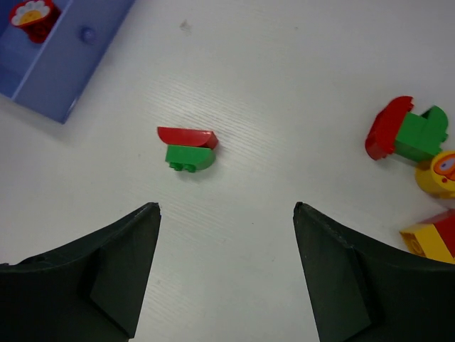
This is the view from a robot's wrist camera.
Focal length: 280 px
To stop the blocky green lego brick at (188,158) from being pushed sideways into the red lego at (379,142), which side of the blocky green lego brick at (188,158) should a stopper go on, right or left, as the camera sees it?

right

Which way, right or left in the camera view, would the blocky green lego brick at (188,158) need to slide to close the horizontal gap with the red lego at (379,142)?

right

